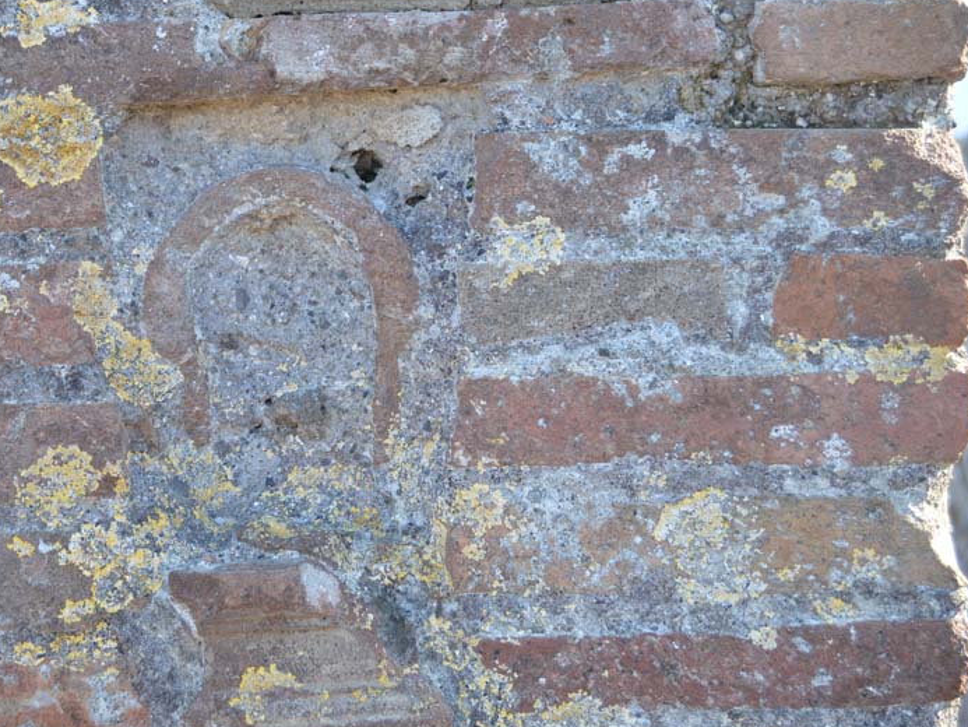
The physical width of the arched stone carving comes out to 0.128 m.
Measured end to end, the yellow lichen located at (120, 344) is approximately 0.073 m.
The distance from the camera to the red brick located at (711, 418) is 0.767 m.
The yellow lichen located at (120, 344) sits 0.768 m from the camera.
